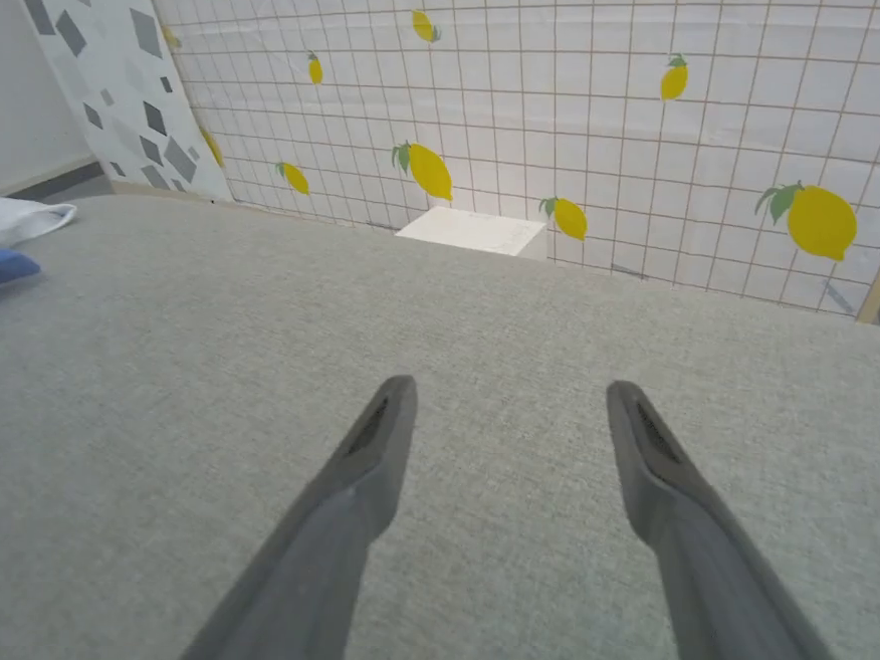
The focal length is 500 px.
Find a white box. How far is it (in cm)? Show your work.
Location: (450, 226)
Edge pixels: (413, 221), (548, 242)
Size in pixels = √((548 − 413)² + (242 − 221)²) = 137 px
Actual size ≈ 23.7 cm
Depth = focal length × actual size ÷ size in pixels = 500 × 23.7 ÷ 137 = 86.5 cm
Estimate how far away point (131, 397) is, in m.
0.184
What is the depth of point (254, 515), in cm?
13.9
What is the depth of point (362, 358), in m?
0.196
